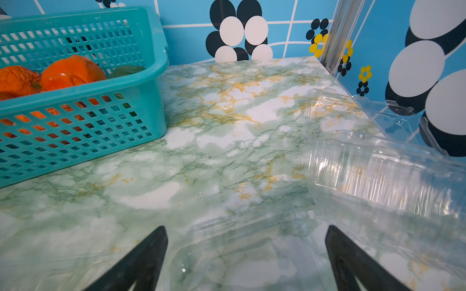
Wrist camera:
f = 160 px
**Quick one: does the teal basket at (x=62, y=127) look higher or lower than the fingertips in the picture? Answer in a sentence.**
The teal basket at (x=62, y=127) is higher in the picture.

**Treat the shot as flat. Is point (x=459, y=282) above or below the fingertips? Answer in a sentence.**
In the shot, point (x=459, y=282) is below the fingertips.

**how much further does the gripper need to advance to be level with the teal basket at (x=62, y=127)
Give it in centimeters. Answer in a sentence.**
Only counting the approach direction, the teal basket at (x=62, y=127) is forward of the fingertip plane by 9.1 cm.

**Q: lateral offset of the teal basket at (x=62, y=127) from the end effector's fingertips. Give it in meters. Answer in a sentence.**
The side-to-side move that centers the gripper on the teal basket at (x=62, y=127) is 0.185 m left.

